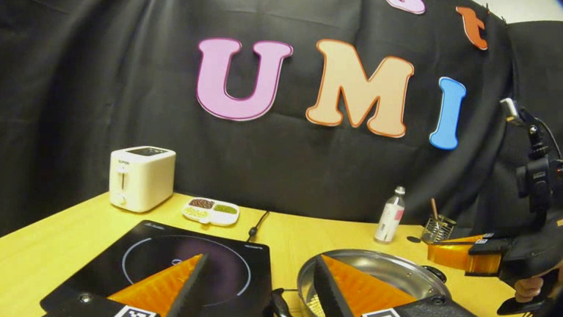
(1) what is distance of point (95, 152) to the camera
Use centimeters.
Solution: around 64.4 cm
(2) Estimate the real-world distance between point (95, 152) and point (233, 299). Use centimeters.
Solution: around 75.2 cm
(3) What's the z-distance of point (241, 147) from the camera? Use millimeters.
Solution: around 747 mm
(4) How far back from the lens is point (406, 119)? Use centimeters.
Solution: around 71.3 cm
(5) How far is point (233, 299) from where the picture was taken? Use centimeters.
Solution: around 26.3 cm
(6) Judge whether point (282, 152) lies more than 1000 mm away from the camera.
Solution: no
